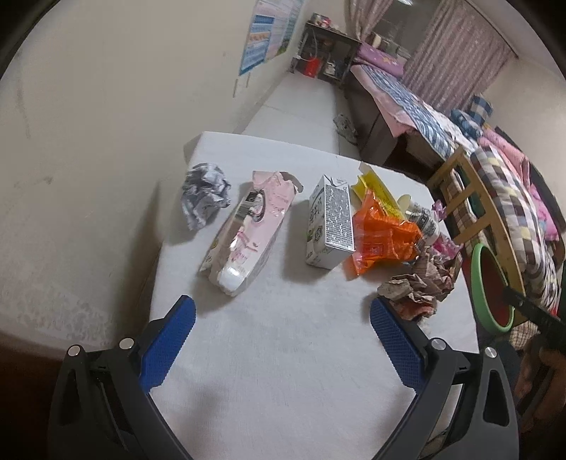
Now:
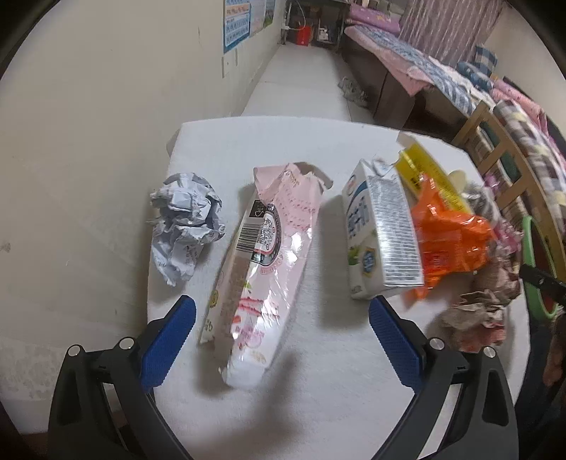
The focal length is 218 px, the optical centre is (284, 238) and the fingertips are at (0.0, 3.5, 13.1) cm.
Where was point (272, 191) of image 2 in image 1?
[263, 185]
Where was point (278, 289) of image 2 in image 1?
[259, 237]
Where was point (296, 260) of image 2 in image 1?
[272, 226]
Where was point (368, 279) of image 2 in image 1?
[316, 244]
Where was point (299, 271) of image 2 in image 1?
[273, 231]
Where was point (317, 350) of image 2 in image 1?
[278, 291]
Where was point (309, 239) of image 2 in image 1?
[281, 216]
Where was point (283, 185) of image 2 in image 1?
[270, 182]
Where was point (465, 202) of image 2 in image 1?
[403, 214]
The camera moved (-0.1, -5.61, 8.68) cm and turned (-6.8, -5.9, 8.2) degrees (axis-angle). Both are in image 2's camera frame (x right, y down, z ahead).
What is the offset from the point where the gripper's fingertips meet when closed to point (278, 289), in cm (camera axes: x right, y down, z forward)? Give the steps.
Same point in image 1: (259, 237)
Lens distortion: small
With the camera's turn undone = (259, 237) rotated by (6.8, 5.9, -8.2) degrees = (280, 213)
Shift in y = 213 - 289 = -76 px
Pixels from centre = 213 - 238 = -25 px
Depth = (focal length × move down - pixels from centre × move ahead) / shift = (218 × (-5.61) - (-25) × 8.68) / (-76) = (-1222.98 - (-217)) / (-76) = -1005.98 / (-76) = 13.2 cm
Right of the camera = (x - centre x) × depth / focal length = (278 - 284) × 13.2 / 218 = -0.4 cm
Down from the camera = (y - centre y) × depth / focal length = (289 - 238) × 13.2 / 218 = 3.1 cm
Offset = (right, down, depth) - fingertips = (-0.4, 3.1, 13.2) - (0.0, 3.5, 13.1) = (-0.4, -0.4, 0.1) cm
Between the fingers? yes
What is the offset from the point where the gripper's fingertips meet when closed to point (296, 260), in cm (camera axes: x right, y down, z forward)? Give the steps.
Same point in image 1: (272, 226)
Lens distortion: small
With the camera's turn undone = (272, 226) rotated by (6.8, 5.9, -8.2) degrees = (291, 200)
Shift in y = 200 - 260 = -60 px
Pixels from centre = 200 - 238 = -38 px
Depth = (focal length × move down - pixels from centre × move ahead) / shift = (218 × (-5.61) - (-38) × 8.68) / (-60) = (-1222.98 - (-329.84)) / (-60) = -893.14 / (-60) = 14.9 cm
Right of the camera = (x - centre x) × depth / focal length = (296 - 284) × 14.9 / 218 = 0.8 cm
Down from the camera = (y - centre y) × depth / focal length = (260 - 238) × 14.9 / 218 = 1.5 cm
Offset = (right, down, depth) - fingertips = (0.8, 1.5, 14.9) - (0.0, 3.5, 13.1) = (0.8, -2.0, 1.8) cm
Between the fingers? no
